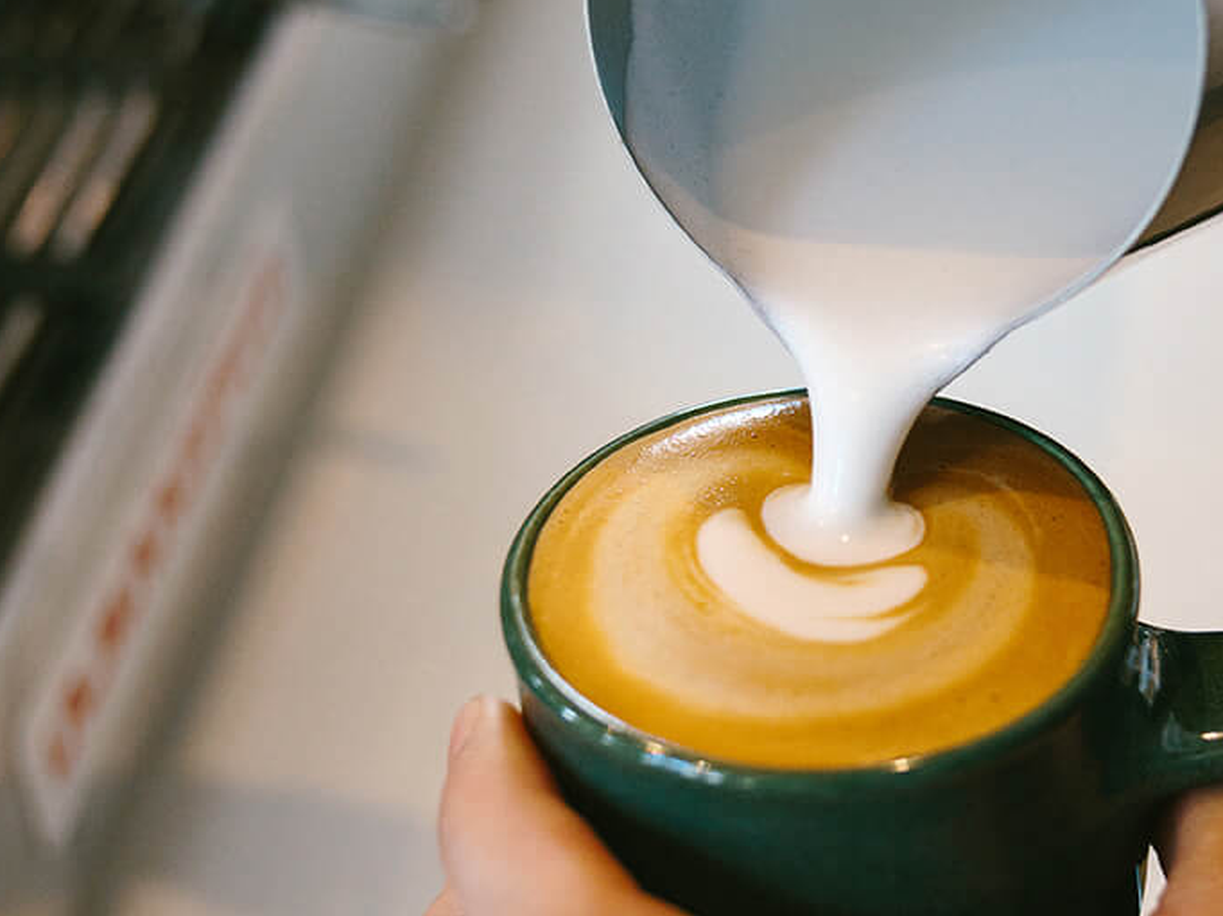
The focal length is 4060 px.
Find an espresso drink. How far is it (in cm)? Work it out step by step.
Location: (798, 624)
Endpoints: (526, 596), (1107, 588)
Size in pixels = √((1107 − 526)² + (596 − 588)²) = 581 px
True size ≈ 7.4 cm
Depth = focal length × true size / size in pixels = 4060 × 7.4 / 581 = 51.7 cm
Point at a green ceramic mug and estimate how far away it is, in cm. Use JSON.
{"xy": [967, 807], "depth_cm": 48.7}
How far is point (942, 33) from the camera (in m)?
0.56
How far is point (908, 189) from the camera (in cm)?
55.5
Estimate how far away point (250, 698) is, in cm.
79.2
